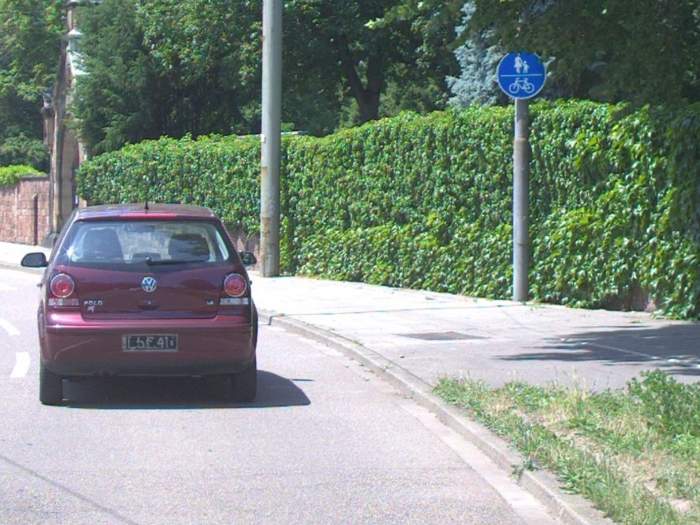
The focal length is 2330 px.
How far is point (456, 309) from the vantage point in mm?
28456

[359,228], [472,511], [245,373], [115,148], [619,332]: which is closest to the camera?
[472,511]

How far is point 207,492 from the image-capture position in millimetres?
12646

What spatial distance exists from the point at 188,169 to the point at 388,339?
23759 mm

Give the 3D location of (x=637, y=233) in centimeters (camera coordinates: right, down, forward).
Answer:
(323, -33, 2641)

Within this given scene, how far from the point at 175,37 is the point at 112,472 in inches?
1477

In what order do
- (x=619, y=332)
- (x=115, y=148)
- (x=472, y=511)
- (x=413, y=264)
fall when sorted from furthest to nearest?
(x=115, y=148) > (x=413, y=264) > (x=619, y=332) > (x=472, y=511)

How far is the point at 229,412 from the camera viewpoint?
17.0 metres

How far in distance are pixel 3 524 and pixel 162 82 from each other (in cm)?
4147

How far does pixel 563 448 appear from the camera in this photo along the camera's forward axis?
13533 millimetres

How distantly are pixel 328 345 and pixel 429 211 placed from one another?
920 centimetres

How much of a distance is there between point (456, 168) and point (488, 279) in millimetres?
1894

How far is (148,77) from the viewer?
52.7 metres

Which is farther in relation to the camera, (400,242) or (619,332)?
(400,242)

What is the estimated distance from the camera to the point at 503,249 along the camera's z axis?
30.2 metres

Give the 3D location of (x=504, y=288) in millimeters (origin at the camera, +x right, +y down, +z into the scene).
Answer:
(1993, 322, 30251)

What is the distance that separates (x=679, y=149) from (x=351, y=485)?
13.1m

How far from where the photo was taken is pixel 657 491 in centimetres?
1204

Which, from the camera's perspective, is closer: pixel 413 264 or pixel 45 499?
pixel 45 499

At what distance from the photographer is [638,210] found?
26277 mm

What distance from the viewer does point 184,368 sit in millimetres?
16152

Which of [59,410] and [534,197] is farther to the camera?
[534,197]

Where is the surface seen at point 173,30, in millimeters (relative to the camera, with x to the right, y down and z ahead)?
(-3818, -4991, 50281)
